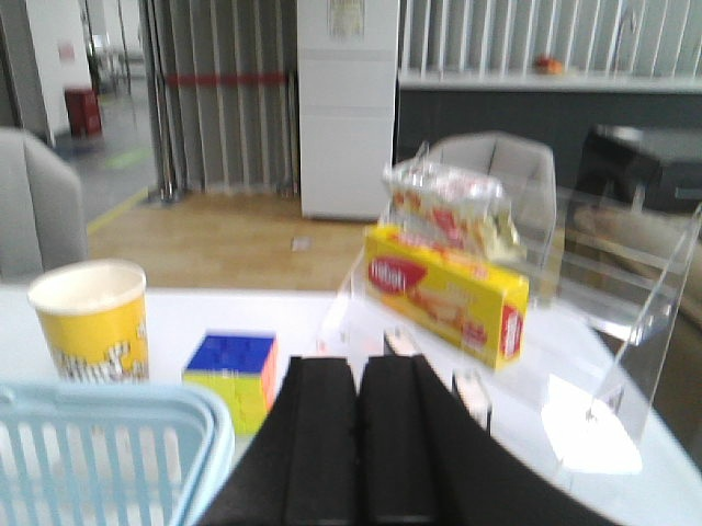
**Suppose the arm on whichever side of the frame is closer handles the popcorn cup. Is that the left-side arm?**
yes

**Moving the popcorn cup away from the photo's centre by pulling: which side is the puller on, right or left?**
left

